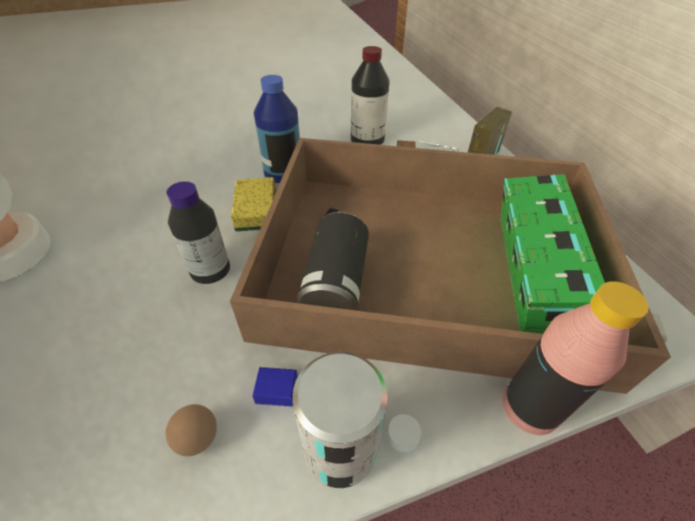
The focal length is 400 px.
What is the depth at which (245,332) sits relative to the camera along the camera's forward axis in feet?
1.394

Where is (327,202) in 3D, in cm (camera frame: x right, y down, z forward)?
(-3.0, -8.6, 59.9)

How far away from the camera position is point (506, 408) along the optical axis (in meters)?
0.388

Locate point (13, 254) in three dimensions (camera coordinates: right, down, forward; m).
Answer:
(-0.401, -0.007, 0.482)

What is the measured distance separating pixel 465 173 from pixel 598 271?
0.239 m

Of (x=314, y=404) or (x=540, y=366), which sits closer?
(x=314, y=404)

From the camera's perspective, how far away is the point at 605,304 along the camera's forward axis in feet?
0.863

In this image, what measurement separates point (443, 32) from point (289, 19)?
1.744 feet

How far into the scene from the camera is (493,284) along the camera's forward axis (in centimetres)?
49.7

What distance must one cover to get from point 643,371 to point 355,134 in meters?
0.527

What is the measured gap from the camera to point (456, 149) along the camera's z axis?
2.293 ft

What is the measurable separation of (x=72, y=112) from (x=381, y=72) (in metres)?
0.608

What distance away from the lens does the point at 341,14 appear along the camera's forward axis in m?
1.196

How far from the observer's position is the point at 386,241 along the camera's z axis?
0.545 metres

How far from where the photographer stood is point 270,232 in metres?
0.470

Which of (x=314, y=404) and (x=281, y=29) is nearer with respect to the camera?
(x=314, y=404)
